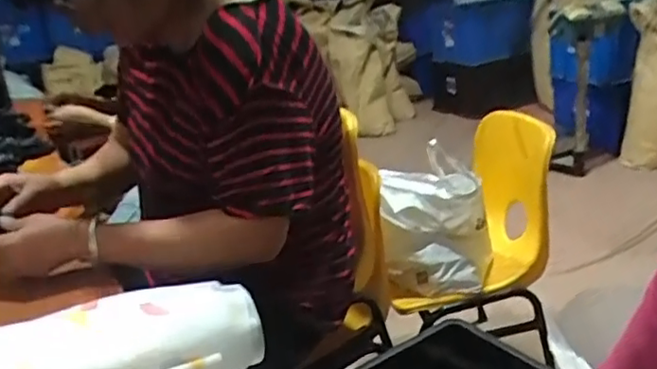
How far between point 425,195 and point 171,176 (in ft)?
1.638

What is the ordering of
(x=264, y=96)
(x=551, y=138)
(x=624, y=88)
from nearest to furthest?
(x=264, y=96) < (x=551, y=138) < (x=624, y=88)

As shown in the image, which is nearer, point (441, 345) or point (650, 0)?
point (441, 345)

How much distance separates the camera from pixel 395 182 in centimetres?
116.6

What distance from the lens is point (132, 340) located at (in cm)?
55.4

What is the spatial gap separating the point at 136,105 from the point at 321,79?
30.0 centimetres

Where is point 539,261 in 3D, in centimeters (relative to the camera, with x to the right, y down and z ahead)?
(40.2, 14.7, 117.6)

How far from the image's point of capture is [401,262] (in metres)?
1.205

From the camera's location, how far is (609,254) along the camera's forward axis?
2244mm

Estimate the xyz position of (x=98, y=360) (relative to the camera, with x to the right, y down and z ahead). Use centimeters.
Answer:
(-19.8, 15.2, 53.2)

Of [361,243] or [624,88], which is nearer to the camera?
[361,243]

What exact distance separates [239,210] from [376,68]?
2006mm

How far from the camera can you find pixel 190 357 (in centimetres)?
56.7

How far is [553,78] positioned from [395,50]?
69.3 cm

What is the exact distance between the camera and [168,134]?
89.3cm

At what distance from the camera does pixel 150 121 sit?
958mm

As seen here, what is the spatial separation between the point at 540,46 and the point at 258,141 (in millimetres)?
2185

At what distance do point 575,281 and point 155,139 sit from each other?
5.775ft

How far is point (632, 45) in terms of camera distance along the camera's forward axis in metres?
2.190

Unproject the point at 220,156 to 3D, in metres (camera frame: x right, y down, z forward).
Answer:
(-0.136, -0.035, 0.774)

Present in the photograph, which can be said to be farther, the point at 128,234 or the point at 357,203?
the point at 357,203

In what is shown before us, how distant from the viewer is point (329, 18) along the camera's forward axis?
9.263 feet

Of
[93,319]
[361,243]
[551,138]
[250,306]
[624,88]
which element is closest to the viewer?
[93,319]
